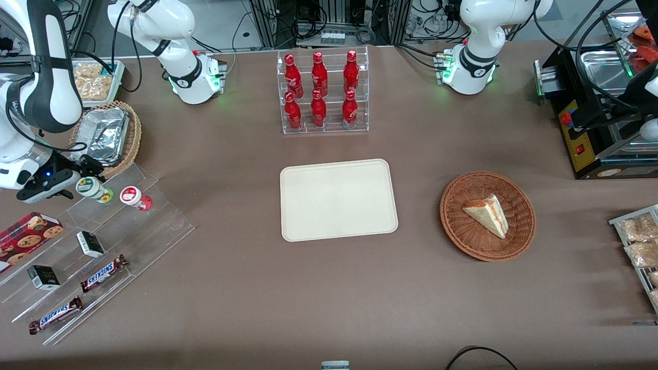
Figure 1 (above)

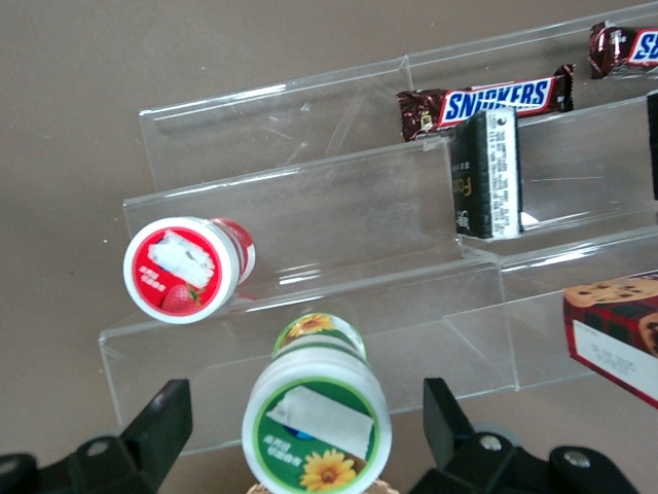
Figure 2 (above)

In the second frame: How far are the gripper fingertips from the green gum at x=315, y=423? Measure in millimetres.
It's 18 mm.

